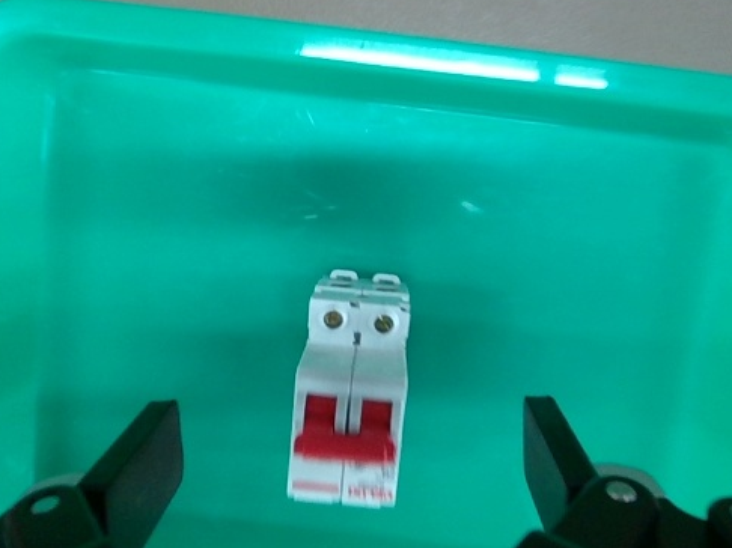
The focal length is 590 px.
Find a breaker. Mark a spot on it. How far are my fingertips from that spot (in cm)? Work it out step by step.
Where the fingertips would meet: pixel (352, 408), depth ≈ 16.4 cm
Breaker: pixel (350, 411), depth ≈ 18.5 cm
Ahead = object depth - fingertip depth = 18.5 - 16.4 = 2.1 cm
Right of the fingertips ≈ -0.2 cm
Down from the fingertips ≈ 0.9 cm
Total distance = √(ahead² + right² + down²) = √(2.1² + (-0.2)² + 0.9²) = 2.3 cm
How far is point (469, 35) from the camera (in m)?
0.238
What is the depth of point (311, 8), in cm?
23.6
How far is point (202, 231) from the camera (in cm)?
24.6
